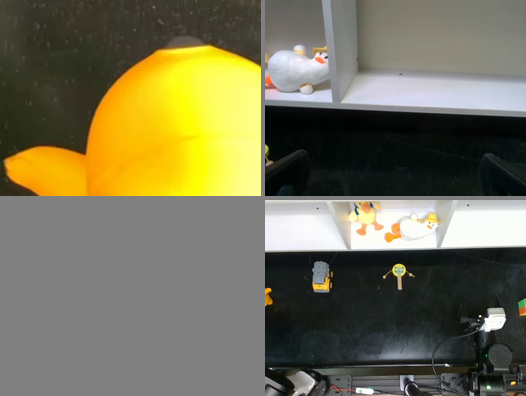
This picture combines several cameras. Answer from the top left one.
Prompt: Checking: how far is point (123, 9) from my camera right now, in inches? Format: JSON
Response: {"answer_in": 8.9}

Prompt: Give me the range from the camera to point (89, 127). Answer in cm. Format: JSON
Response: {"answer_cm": 20.8}

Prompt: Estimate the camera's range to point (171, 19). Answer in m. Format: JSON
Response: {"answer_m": 0.224}

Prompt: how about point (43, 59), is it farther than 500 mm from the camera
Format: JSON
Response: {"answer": false}

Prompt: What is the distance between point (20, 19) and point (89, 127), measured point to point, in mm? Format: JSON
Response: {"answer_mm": 71}

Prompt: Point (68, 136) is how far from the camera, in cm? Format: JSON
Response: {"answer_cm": 20.7}

